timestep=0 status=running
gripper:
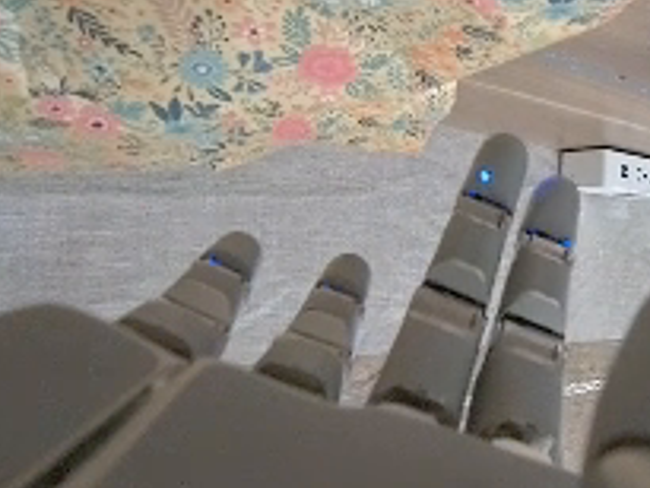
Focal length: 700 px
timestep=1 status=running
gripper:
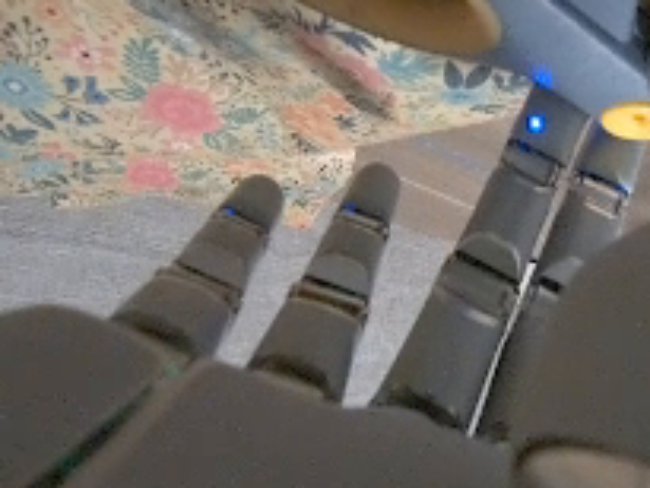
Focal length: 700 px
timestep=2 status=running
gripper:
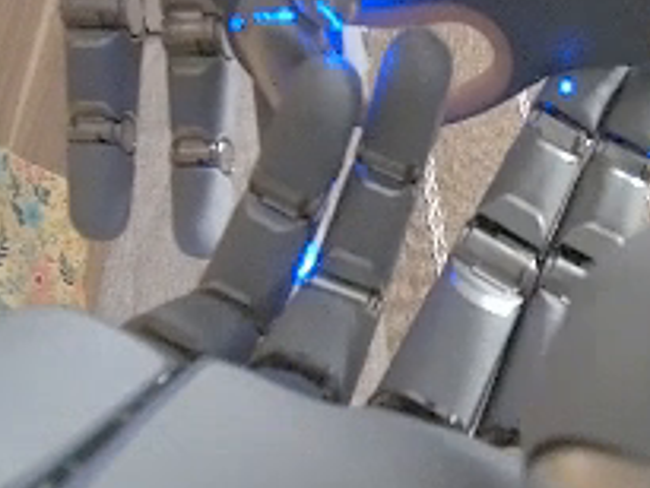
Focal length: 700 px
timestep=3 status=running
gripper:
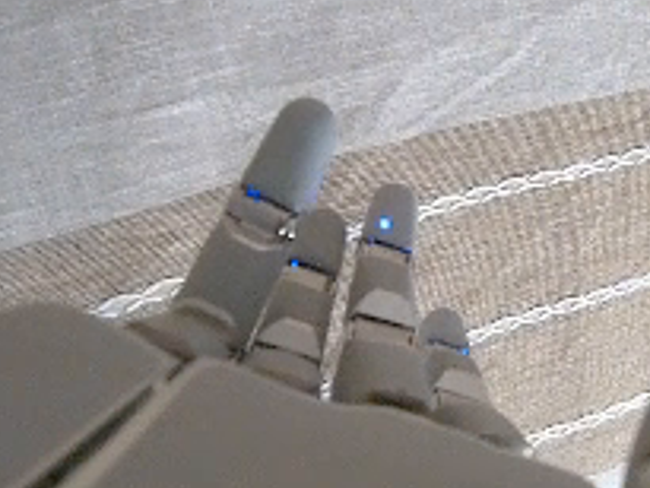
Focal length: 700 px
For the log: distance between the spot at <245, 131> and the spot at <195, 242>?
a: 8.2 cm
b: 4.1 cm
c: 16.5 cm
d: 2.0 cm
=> a
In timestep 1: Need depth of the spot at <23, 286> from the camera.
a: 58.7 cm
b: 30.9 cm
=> a
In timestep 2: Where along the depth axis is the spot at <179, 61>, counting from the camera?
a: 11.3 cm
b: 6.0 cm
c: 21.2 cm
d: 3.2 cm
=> c
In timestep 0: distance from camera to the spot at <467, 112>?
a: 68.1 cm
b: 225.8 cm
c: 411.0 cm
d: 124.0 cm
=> a
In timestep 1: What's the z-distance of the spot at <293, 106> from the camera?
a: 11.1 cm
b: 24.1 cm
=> b
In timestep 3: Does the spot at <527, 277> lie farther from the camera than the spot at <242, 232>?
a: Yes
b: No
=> a
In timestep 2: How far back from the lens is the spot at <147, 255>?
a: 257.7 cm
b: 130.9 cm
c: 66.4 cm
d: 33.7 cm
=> c
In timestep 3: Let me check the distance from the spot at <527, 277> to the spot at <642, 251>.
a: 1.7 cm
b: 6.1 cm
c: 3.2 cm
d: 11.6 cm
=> d
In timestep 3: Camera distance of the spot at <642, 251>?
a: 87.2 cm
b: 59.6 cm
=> b
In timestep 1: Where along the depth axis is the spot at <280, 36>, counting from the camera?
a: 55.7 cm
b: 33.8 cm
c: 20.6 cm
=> c
